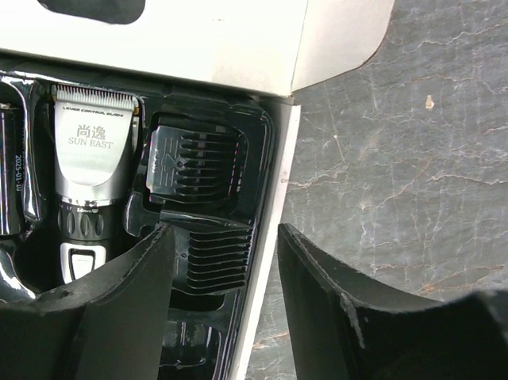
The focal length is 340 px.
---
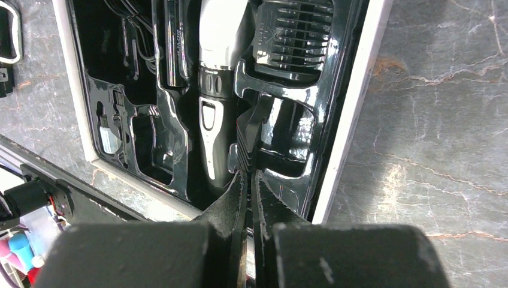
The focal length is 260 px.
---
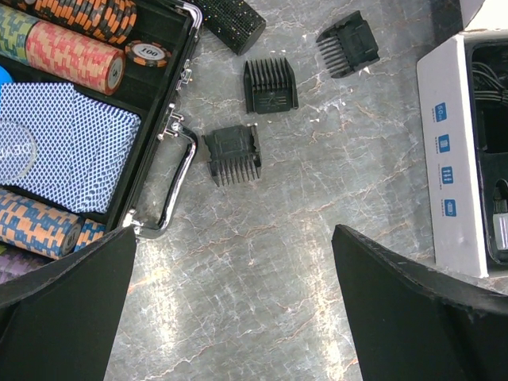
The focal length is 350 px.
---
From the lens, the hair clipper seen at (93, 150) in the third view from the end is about 6.7 inches away.
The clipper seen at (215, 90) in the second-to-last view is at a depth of 7.4 inches.
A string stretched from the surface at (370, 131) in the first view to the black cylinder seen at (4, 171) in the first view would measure 8.8 inches.
